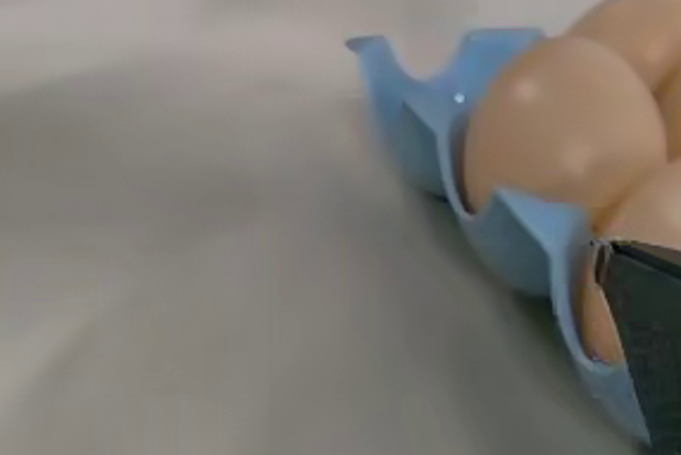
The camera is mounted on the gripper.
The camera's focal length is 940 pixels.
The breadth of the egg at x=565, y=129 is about 4.0 cm.
